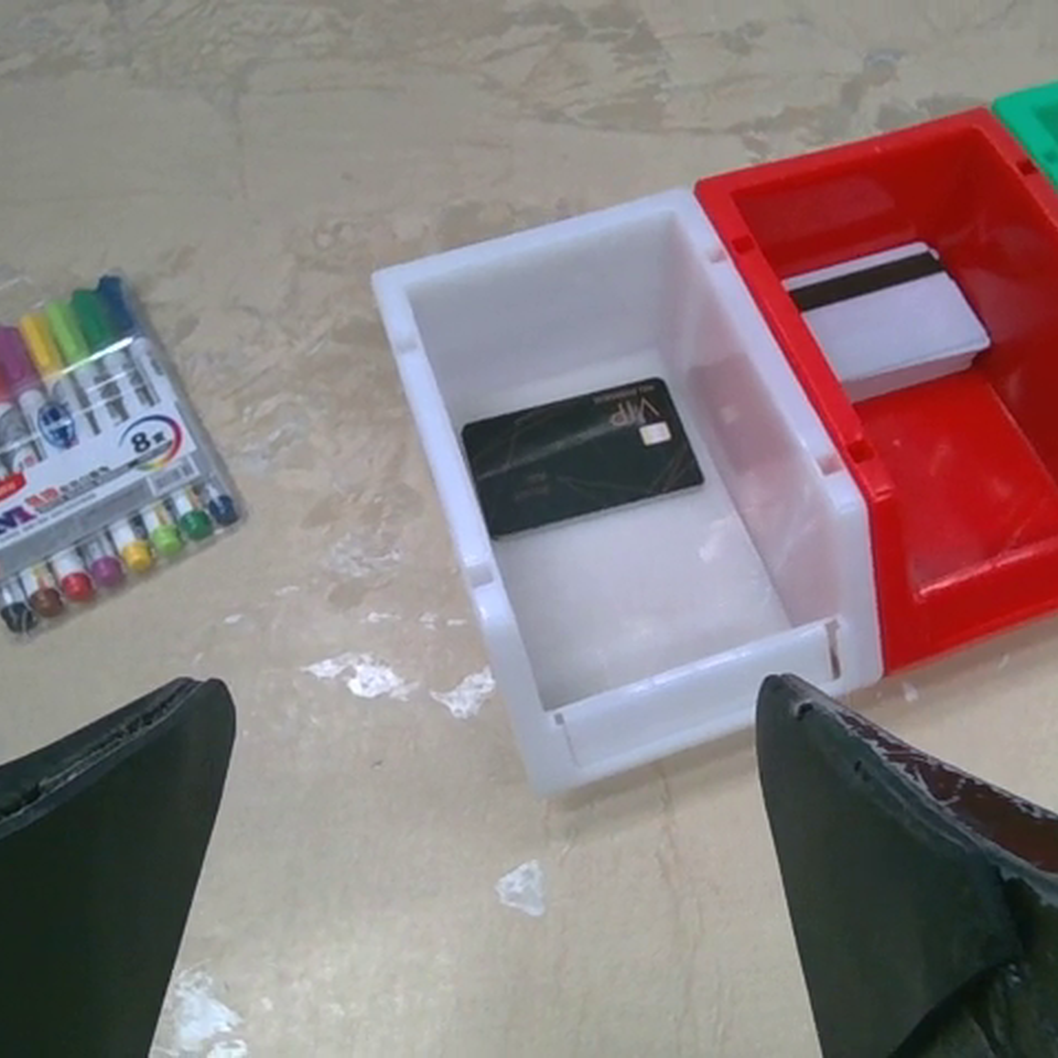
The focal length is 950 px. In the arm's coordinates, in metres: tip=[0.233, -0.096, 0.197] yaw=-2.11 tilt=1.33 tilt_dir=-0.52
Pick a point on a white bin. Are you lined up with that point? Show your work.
White bin: pixel (439, 419)
Going straight down, the gripper lands at: (547, 883)
Gap right in the image ≈ -0.028 m
Gap up in the image ≈ 0.127 m
Image right, in the arm's axes = (cos(yaw), sin(yaw)) = (cos(-2.11), sin(-2.11)) = (-0.513, -0.858)
Image up, in the arm's axes = (-sin(yaw), cos(yaw)) = (0.858, -0.513)
Move = gap right * image right + gap up * image up = -0.028 * (-0.513, -0.858) + 0.127 * (0.858, -0.513) = (0.123, -0.041) m
New position = tip + move = (0.233, -0.096) + (0.123, -0.041) = (0.356, -0.137) m
Length of the move = sqrt(0.123^2 + (-0.041)^2) = 0.130 m
Lined up (within 0.02 m)? 0.130 >= 0.02, so no
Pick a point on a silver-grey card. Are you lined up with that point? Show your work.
Silver-grey card: pixel (891, 316)
Going straight down, the gripper lands at: (547, 883)
Gap right in the image ≈ 0.141 m
Gap up in the image ≈ 0.212 m
Image right, in the arm's axes = (cos(yaw), sin(yaw)) = (cos(-2.11), sin(-2.11)) = (-0.513, -0.858)
Image up, in the arm's axes = (-sin(yaw), cos(yaw)) = (0.858, -0.513)
Move = gap right * image right + gap up * image up = 0.141 * (-0.513, -0.858) + 0.212 * (0.858, -0.513) = (0.110, -0.230) m
New position = tip + move = (0.233, -0.096) + (0.110, -0.230) = (0.343, -0.326) m
Length of the move = sqrt(0.110^2 + (-0.230)^2) = 0.255 m
Lined up (within 0.02 m)? 0.255 >= 0.02, so no
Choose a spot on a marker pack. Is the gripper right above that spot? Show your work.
Marker pack: pixel (65, 452)
Going straight down, the gripper lands at: (547, 883)
Gap right in the image ≈ -0.193 m
Gap up in the image ≈ 0.163 m
Image right, in the arm's axes = (cos(yaw), sin(yaw)) = (cos(-2.11), sin(-2.11)) = (-0.513, -0.858)
Image up, in the arm's axes = (-sin(yaw), cos(yaw)) = (0.858, -0.513)
Move = gap right * image right + gap up * image up = -0.193 * (-0.513, -0.858) + 0.163 * (0.858, -0.513) = (0.239, 0.082) m
New position = tip + move = (0.233, -0.096) + (0.239, 0.082) = (0.472, -0.014) m
Length of the move = sqrt(0.239^2 + 0.082^2) = 0.253 m
Lined up (within 0.02 m)? 0.253 >= 0.02, so no
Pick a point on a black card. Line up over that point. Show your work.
Black card: pixel (580, 452)
Going straight down, the gripper lands at: (547, 883)
Gap right in the image ≈ 0.015 m
Gap up in the image ≈ 0.162 m
Image right, in the arm's axes = (cos(yaw), sin(yaw)) = (cos(-2.11), sin(-2.11)) = (-0.513, -0.858)
Image up, in the arm's axes = (-sin(yaw), cos(yaw)) = (0.858, -0.513)
Move = gap right * image right + gap up * image up = 0.015 * (-0.513, -0.858) + 0.162 * (0.858, -0.513) = (0.131, -0.096) m
New position = tip + move = (0.233, -0.096) + (0.131, -0.096) = (0.364, -0.192) m
Length of the move = sqrt(0.131^2 + (-0.096)^2) = 0.162 m
Lined up before moving (within 0.02 m)? 0.162 >= 0.02, so no
